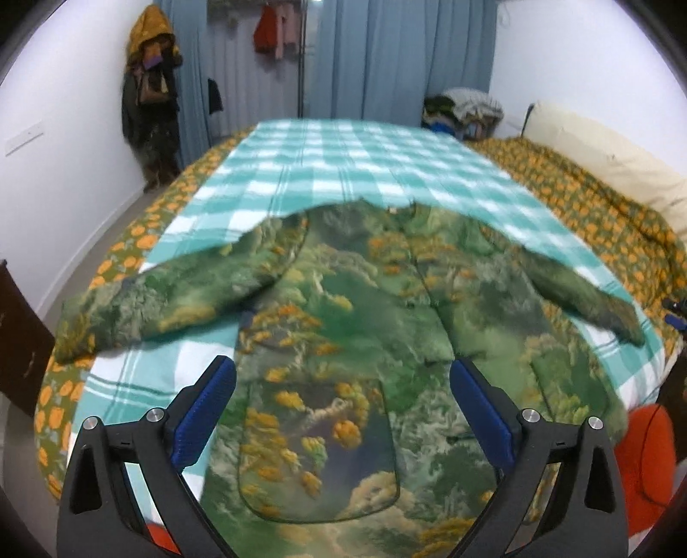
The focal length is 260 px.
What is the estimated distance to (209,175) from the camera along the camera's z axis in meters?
0.77

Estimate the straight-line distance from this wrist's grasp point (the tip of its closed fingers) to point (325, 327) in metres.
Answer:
0.19

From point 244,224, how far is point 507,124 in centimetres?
279.6

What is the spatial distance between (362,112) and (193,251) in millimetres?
2513

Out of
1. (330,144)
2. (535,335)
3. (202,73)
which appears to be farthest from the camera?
(202,73)

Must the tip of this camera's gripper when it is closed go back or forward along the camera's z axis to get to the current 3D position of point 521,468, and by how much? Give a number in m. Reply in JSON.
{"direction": "back", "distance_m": 0.086}

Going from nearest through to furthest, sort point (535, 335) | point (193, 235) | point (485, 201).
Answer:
1. point (535, 335)
2. point (193, 235)
3. point (485, 201)

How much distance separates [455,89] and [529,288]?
109.36 inches

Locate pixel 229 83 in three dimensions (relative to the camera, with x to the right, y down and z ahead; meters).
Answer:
(-1.372, -2.512, 2.430)

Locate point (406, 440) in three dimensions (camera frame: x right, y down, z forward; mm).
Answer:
(62, 144, 207)

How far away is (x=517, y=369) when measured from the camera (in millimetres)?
255

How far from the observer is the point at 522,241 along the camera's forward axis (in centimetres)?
57.8

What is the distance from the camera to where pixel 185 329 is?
1.053 feet

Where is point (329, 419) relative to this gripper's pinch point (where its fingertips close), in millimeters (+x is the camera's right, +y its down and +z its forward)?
(-9, 94, 96)

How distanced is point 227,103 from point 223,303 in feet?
11.48

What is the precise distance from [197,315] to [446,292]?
0.35m

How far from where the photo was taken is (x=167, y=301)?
12.67 inches

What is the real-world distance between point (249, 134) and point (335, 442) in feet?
4.63

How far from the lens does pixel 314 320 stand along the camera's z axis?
0.32 m

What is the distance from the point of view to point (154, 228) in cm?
50.8

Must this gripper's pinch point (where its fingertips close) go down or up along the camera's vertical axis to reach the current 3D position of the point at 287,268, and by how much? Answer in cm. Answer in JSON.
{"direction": "up", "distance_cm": 5.6}

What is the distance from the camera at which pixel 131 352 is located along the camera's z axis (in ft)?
0.91

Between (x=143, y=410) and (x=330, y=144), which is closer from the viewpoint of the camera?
(x=143, y=410)

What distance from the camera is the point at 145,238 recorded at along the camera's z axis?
477mm

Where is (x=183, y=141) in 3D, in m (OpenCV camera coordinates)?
(-1.587, -1.441, 2.089)

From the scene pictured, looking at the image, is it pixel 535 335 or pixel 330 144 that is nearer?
pixel 535 335

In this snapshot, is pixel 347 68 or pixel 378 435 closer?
pixel 378 435
